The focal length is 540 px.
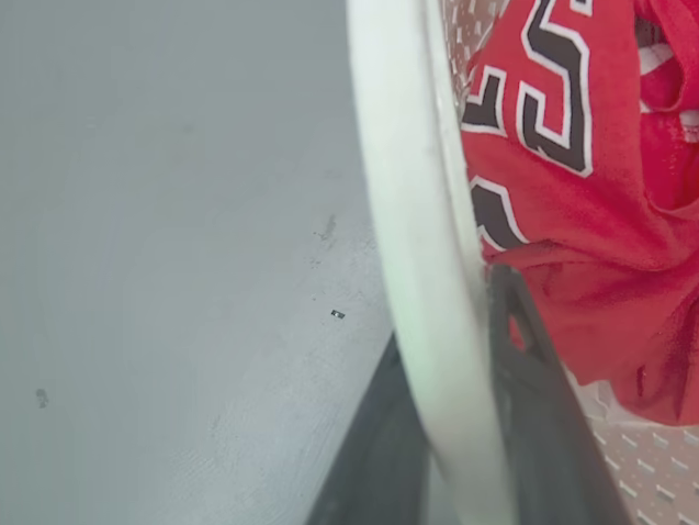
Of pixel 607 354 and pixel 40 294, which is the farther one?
pixel 40 294

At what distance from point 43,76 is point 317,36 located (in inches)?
8.76

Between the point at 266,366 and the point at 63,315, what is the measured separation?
0.541ft

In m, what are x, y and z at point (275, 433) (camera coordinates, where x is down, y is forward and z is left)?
(0.132, 0.445, 0.055)

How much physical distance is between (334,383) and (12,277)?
0.880 feet

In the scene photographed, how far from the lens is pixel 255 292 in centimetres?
45.4

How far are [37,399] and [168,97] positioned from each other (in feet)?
0.85

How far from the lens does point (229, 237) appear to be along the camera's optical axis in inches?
18.09

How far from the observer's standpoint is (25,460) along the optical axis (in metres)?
0.48

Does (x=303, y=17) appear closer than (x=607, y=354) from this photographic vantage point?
No

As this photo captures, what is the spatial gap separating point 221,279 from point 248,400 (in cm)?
9.7

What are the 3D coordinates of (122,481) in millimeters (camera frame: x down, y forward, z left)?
(170, 468, 172)

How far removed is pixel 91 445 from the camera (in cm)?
47.4

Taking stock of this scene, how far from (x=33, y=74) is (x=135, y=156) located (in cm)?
10.9

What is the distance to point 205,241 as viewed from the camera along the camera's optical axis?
463mm

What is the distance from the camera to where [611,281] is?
19.8 centimetres

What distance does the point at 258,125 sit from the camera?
460mm

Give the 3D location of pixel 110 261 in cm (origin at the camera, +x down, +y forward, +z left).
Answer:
(-0.1, 47.6, 18.4)

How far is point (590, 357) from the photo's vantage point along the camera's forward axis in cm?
20.5

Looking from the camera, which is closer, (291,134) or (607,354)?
(607,354)

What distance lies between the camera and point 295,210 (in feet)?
1.48
